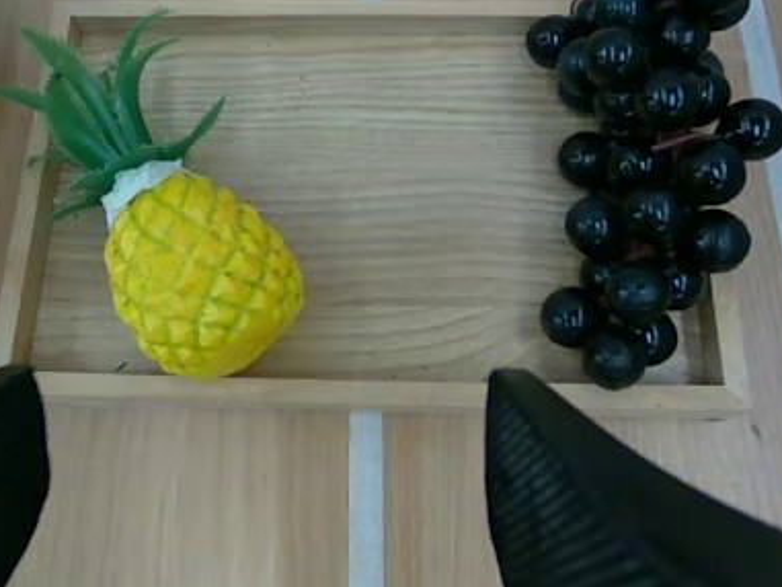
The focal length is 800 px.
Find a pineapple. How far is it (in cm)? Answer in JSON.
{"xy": [206, 280], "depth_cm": 24.2}
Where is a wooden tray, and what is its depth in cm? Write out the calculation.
Location: (393, 132)
Edge pixels: (369, 404), (380, 0)
Span in the image = √((380 − 369)² + (404 − 0)²) = 404 px
Real span ≈ 15.8 cm
Depth = focal length × real span / span in the image = 800 × 15.8 / 404 = 31.3 cm
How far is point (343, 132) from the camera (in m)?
0.320
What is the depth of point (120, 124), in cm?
27.2
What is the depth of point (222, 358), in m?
0.248
